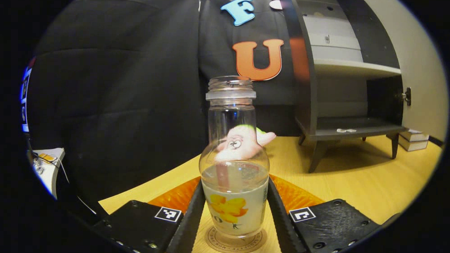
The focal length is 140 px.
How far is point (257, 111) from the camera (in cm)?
76.9
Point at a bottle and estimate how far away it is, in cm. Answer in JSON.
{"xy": [234, 162], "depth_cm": 9.9}
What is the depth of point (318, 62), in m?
0.278
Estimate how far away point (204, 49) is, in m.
0.808
